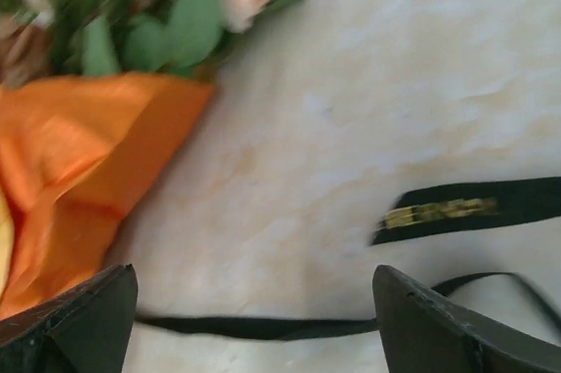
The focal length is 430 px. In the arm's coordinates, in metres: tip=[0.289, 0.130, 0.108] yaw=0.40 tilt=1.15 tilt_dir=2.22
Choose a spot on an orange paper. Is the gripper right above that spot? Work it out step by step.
Orange paper: pixel (76, 139)
Spot straight below the gripper: (337, 286)
Offset right in the picture ~ -0.104 m
Offset up in the picture ~ 0.070 m
Picture right, in the arm's axes = (cos(yaw), sin(yaw)) = (cos(0.40), sin(0.40)) = (0.921, 0.389)
Picture up, in the arm's axes = (-sin(yaw), cos(yaw)) = (-0.389, 0.921)
Move = offset right * picture right + offset up * picture up = -0.104 * (0.921, 0.389) + 0.070 * (-0.389, 0.921) = (-0.123, 0.024) m
New position = tip + move = (0.289, 0.130) + (-0.123, 0.024) = (0.166, 0.154) m
Distance to move = sqrt((-0.123)**2 + 0.024**2) = 0.125 m
Lined up (within 0.02 m)? 0.125 >= 0.02, so no
